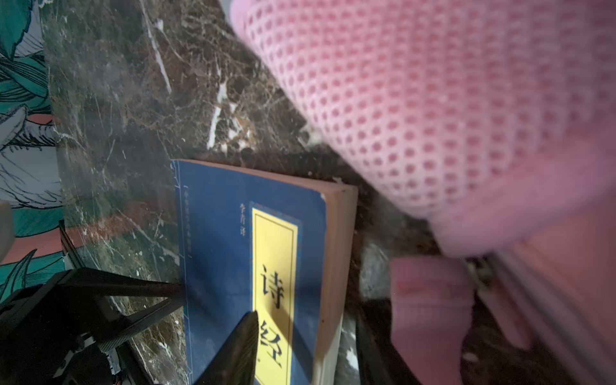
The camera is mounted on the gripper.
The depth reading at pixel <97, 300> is 158 mm.
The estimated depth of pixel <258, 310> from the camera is 108 mm.
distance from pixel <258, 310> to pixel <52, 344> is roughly 148 mm
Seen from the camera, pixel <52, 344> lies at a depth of 139 mm.
